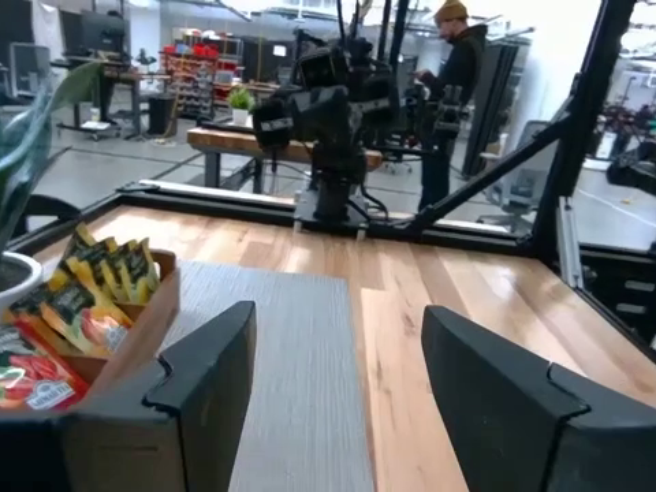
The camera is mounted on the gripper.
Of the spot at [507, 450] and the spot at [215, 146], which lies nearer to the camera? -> Between the spot at [507, 450] and the spot at [215, 146], the one closer to the camera is the spot at [507, 450].
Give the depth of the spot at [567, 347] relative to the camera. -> The camera is separated from the spot at [567, 347] by 50.7cm.
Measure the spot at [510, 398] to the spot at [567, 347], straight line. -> The estimated distance from the spot at [567, 347] to the spot at [510, 398] is 50.5cm.
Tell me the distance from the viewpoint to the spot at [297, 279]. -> The camera sees the spot at [297, 279] at a depth of 57.7cm.
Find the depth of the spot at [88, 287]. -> The depth at the spot at [88, 287] is 35.3cm.
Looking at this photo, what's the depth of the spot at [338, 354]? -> As far as I can tell, the spot at [338, 354] is 43.2cm from the camera.
